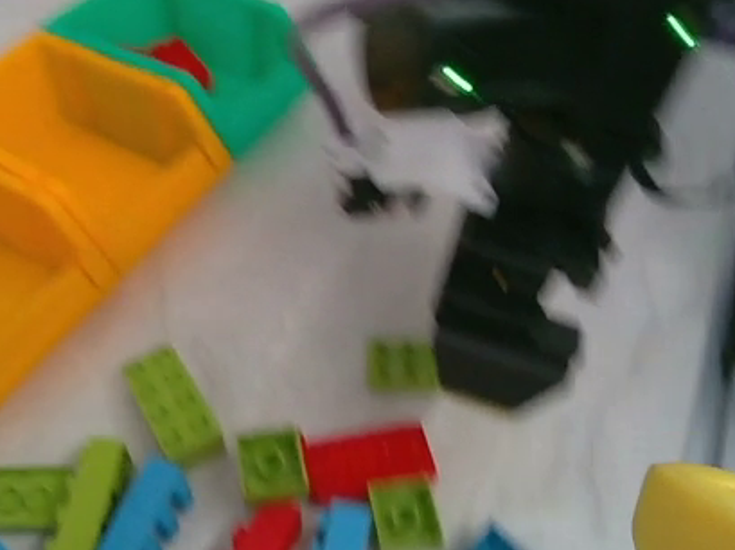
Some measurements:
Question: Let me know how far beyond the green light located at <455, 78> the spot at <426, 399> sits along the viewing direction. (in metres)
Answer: 0.191 m

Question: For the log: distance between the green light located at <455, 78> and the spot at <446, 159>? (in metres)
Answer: 0.103 m

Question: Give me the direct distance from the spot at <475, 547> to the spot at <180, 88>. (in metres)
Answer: 0.329 m

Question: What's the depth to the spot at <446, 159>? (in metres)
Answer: 0.334 m

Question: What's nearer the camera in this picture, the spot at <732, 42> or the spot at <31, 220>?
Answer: the spot at <31, 220>

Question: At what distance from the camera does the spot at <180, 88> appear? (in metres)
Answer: 0.460 m

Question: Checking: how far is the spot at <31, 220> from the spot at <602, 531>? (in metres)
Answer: 0.365 m

